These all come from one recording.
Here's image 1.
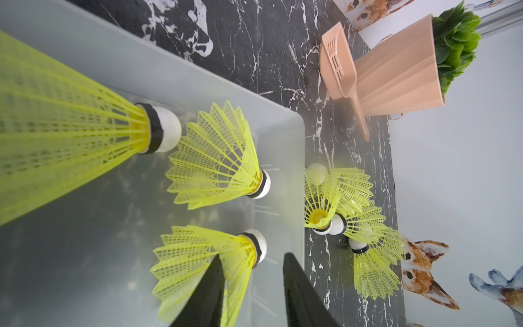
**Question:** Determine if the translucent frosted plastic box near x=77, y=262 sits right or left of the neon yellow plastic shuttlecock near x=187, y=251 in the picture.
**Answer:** Left.

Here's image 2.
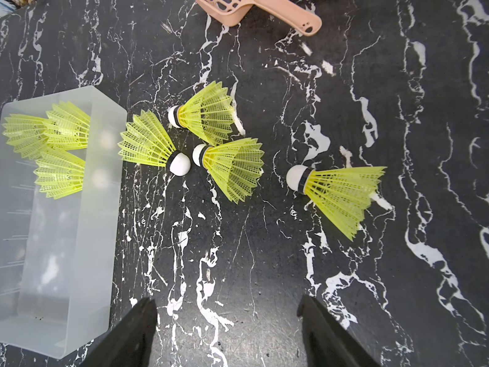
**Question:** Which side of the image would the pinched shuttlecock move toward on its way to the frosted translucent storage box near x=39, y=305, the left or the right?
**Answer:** Left.

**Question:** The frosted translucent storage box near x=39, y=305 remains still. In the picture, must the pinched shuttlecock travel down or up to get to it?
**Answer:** Down.

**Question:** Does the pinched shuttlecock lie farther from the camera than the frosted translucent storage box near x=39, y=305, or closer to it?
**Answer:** Closer.

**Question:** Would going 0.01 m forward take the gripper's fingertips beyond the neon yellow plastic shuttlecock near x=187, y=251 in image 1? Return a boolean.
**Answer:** False

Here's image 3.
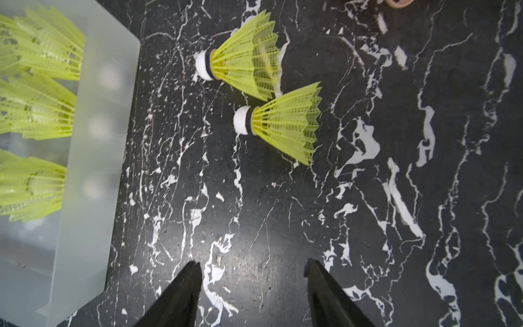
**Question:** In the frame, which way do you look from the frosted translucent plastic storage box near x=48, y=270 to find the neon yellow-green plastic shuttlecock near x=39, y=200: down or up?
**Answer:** Up.

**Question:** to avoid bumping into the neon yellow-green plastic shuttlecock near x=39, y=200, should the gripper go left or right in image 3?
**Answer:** Right.

